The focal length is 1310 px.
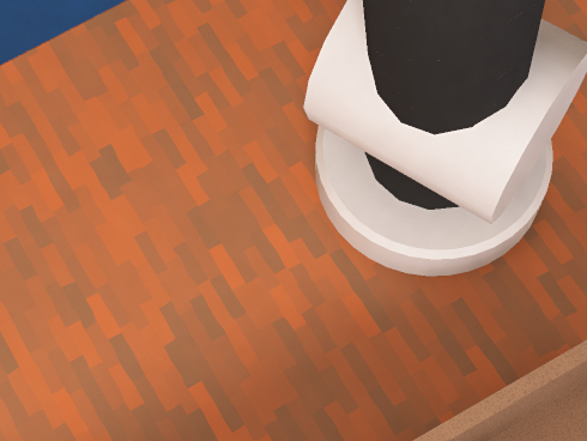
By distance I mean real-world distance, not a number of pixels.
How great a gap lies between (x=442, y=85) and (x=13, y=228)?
0.310 m

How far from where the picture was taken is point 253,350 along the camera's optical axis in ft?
2.444

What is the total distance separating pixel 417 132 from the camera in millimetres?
648

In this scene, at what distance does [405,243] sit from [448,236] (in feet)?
0.080

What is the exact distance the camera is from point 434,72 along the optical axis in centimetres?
56.5

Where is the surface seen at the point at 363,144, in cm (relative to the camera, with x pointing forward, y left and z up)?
(68.1, -3.6, 3.9)

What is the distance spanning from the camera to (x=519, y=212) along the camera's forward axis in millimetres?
739

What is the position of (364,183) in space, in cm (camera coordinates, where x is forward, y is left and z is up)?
(74.6, -4.0, 2.1)

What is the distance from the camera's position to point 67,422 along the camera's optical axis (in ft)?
2.392

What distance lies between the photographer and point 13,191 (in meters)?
0.783

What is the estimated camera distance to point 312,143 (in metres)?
0.795

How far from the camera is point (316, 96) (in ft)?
2.195

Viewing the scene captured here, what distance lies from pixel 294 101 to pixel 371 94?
160mm

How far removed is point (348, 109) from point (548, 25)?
0.354 ft

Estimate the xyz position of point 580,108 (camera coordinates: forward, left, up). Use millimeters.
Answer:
(803, -174, 68)

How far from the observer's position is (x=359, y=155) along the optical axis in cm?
75.3
